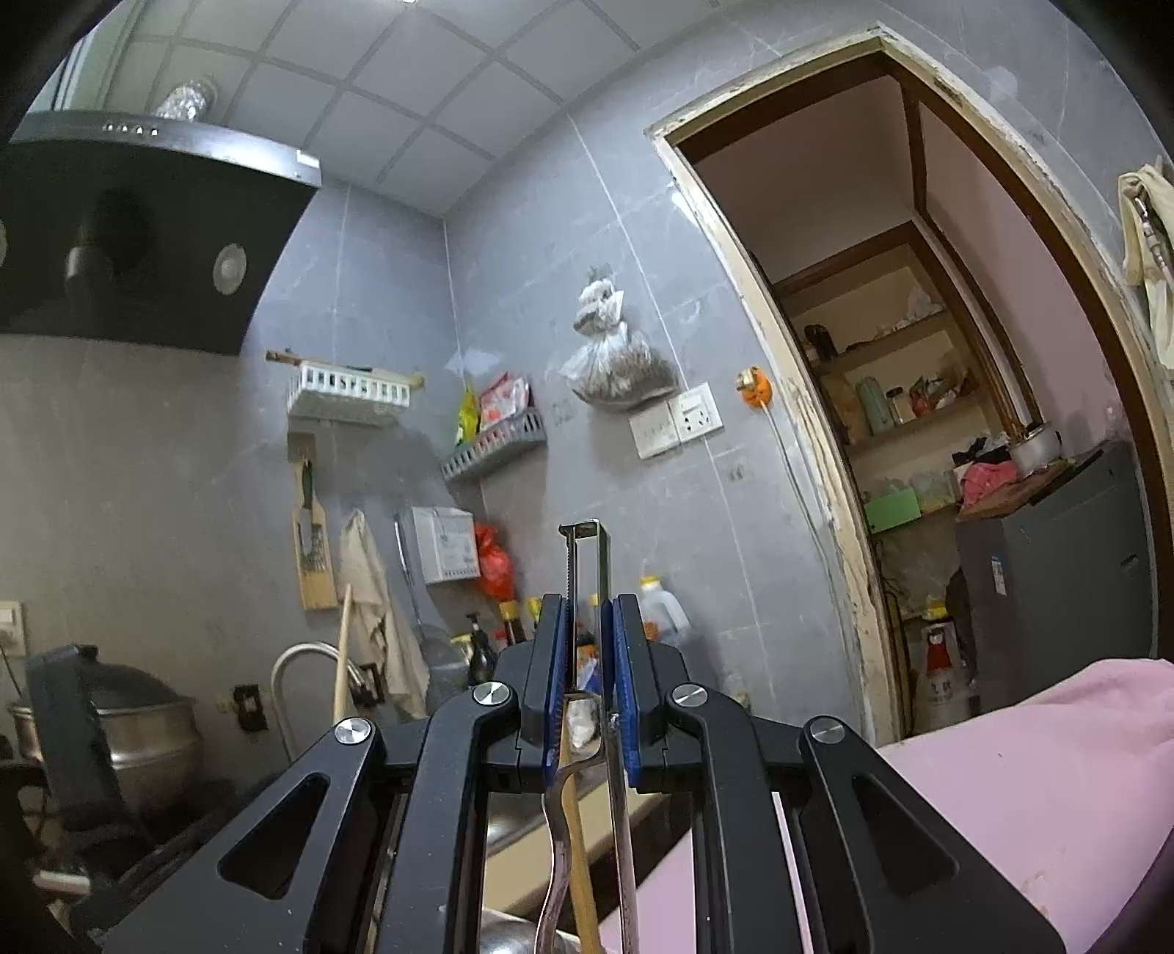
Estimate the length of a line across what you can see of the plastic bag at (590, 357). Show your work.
True size ≈ 15.5 cm
Edges: (563, 375), (632, 331)
Size in the image = √((632 - 563)² + (375 - 331)²) = 82 px
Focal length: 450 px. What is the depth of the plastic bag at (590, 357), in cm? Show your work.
Distance from the camera = focal length × true size / size in the image = 450 × 15.5 / 82 = 85.1 cm
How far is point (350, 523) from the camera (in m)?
0.81
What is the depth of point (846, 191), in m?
1.47
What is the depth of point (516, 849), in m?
0.35
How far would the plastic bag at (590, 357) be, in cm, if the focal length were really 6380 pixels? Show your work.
Distance from the camera = focal length × true size / size in the image = 6380 × 15.5 / 82 = 1206.0 cm
